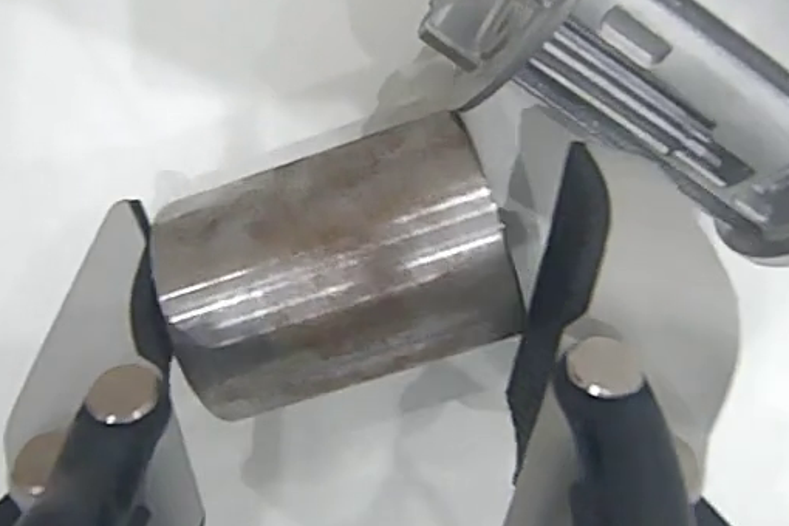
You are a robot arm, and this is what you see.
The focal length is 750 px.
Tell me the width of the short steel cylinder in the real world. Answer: 0.047 m
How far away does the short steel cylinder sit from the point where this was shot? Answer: 0.104 m
